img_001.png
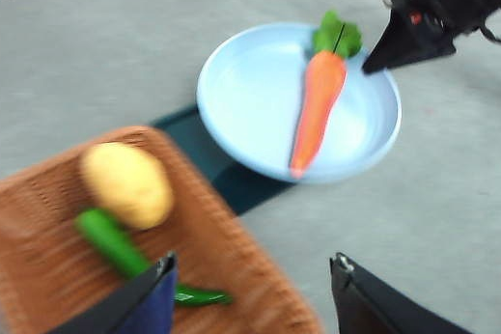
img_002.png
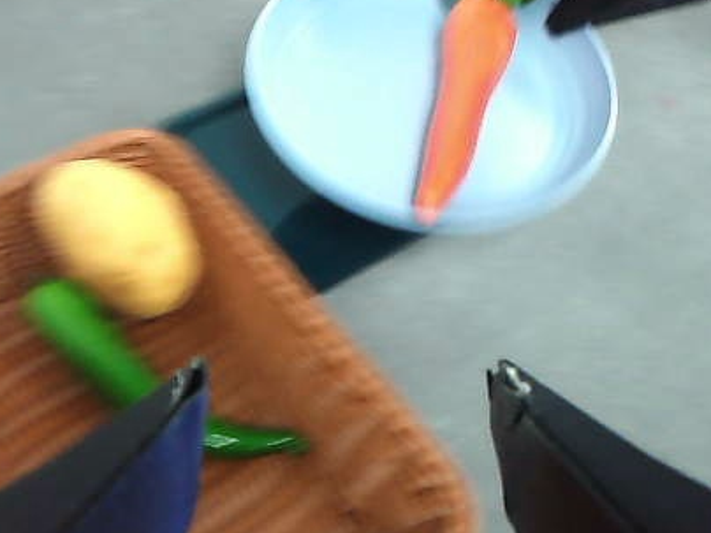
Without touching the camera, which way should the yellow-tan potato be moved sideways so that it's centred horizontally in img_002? right
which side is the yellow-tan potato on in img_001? left
